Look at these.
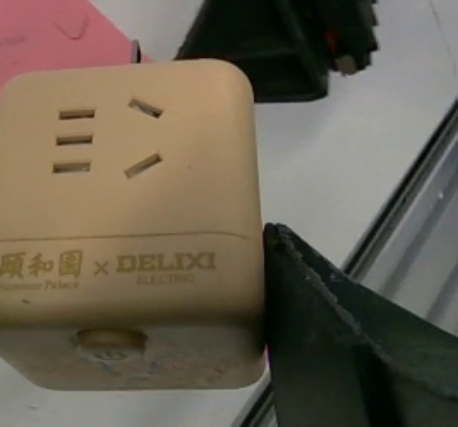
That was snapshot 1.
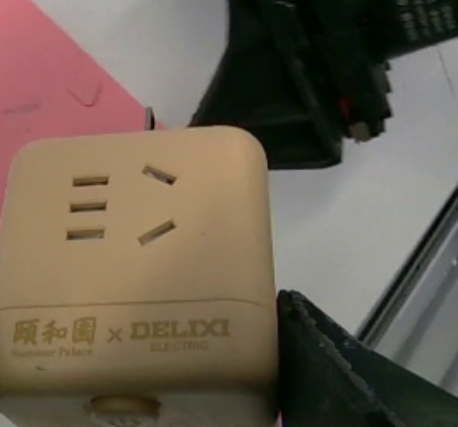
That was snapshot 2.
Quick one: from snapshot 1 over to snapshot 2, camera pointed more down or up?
Up
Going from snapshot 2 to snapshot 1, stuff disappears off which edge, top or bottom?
Top
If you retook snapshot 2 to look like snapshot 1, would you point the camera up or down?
Down
